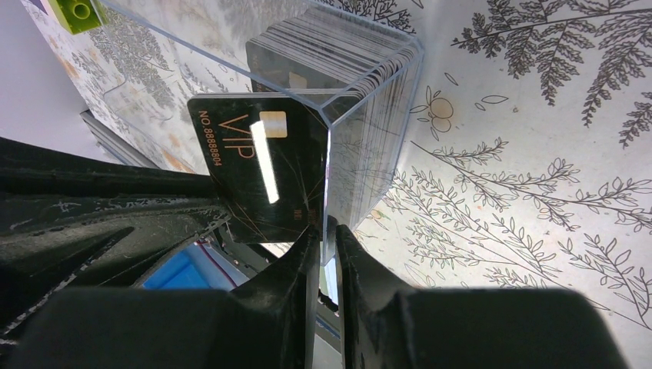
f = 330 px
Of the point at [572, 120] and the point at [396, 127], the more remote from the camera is the point at [396, 127].
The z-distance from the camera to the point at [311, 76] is eleven centimetres.
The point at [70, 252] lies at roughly eleven centimetres from the camera.
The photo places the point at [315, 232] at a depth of thirteen centimetres.
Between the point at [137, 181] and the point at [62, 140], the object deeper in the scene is the point at [62, 140].
